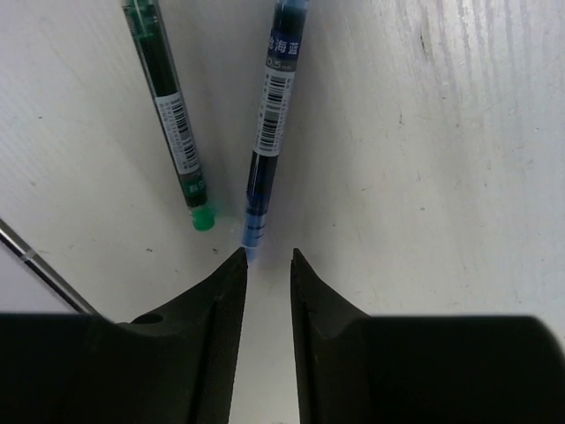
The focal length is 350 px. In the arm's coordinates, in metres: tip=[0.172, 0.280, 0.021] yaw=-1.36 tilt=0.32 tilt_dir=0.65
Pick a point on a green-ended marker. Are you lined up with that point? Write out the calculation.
Green-ended marker: pixel (142, 12)
Spot straight below the gripper: (272, 241)
Error right in the image ≈ -0.037 m
Error up in the image ≈ 0.091 m
Image right, in the arm's axes = (cos(yaw), sin(yaw)) = (cos(-1.36), sin(-1.36)) = (0.209, -0.978)
Image up, in the arm's axes = (-sin(yaw), cos(yaw)) = (0.978, 0.209)
Move = error right * image right + error up * image up = -0.037 * (0.209, -0.978) + 0.091 * (0.978, 0.209) = (0.081, 0.055) m
Goal = tip + move = (0.172, 0.280) + (0.081, 0.055) = (0.253, 0.335) m
Length of the move = sqrt(0.081^2 + 0.055^2) = 0.098 m
Lined up (within 0.02 m)? 0.098 >= 0.02, so no
